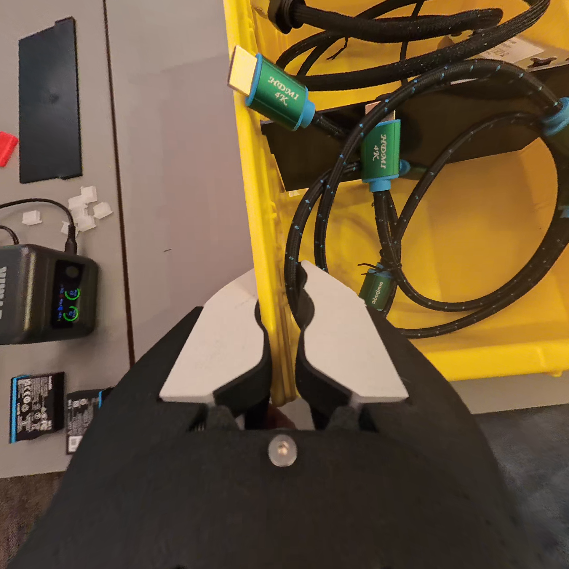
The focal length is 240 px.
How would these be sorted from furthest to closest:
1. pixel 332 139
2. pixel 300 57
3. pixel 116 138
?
pixel 116 138 > pixel 300 57 > pixel 332 139

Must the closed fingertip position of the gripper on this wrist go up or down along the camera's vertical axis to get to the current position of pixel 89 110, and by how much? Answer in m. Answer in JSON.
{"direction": "up", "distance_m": 0.178}

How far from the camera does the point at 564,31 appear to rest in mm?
145

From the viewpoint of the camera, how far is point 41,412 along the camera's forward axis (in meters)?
0.21

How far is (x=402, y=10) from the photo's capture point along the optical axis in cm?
19.2

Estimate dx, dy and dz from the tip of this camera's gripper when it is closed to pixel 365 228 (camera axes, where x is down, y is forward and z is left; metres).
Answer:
(-0.033, 0.046, -0.064)

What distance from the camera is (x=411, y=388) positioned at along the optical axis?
0.06 m

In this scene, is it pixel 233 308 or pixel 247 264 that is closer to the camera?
pixel 233 308

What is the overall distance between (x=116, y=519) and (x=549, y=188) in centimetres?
26.8

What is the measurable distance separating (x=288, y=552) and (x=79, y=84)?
0.41 meters

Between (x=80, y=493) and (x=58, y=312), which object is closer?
(x=80, y=493)

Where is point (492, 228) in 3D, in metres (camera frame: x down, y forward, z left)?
(-0.042, 0.178, -0.155)

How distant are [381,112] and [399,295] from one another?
119 millimetres

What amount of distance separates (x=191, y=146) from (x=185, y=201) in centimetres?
5.5

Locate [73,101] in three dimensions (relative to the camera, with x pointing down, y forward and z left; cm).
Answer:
(-19.9, 26.0, 22.9)

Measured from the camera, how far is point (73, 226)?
9.11 inches

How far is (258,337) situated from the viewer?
0.262 ft

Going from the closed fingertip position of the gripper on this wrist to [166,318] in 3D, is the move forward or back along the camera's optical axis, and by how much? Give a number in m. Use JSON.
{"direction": "forward", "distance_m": 0.068}

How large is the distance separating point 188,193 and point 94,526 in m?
0.23

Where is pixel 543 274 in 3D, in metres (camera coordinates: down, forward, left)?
(-0.006, 0.147, -0.159)

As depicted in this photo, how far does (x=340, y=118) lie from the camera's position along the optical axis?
0.399ft

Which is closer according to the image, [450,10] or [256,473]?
[256,473]

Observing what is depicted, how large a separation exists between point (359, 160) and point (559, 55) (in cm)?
14.4

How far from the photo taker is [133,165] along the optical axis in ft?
0.76

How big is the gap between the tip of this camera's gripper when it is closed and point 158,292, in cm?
13.4

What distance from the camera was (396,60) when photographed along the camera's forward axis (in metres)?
0.20

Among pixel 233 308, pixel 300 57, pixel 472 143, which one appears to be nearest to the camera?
pixel 233 308
